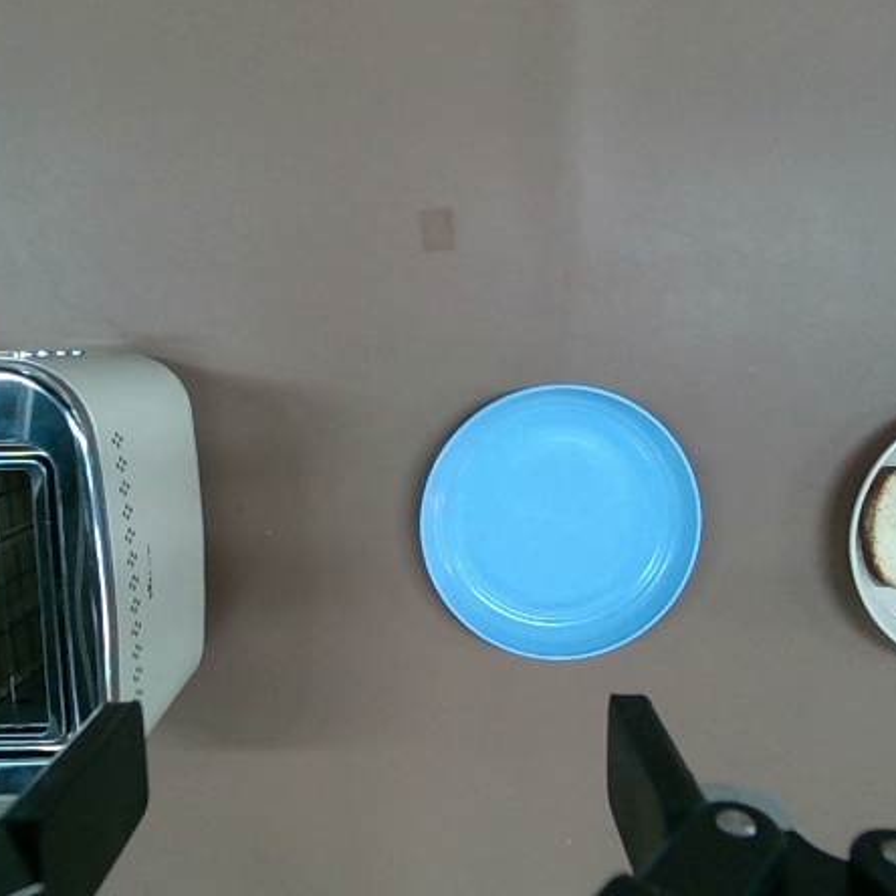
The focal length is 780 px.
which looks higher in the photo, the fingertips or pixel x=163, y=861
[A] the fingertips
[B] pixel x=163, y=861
[A]
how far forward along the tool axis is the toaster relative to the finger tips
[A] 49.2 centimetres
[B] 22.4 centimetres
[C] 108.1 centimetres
[B]
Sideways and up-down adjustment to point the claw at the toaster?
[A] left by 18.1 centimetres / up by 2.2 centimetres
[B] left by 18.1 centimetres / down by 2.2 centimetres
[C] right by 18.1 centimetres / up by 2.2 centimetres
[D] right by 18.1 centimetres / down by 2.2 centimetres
[A]
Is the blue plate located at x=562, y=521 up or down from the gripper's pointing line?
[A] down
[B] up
[A]
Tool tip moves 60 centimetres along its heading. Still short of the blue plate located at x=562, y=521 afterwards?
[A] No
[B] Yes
[A]
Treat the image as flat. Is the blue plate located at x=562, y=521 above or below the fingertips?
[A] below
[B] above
[B]
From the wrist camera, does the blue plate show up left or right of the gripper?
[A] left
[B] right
[B]
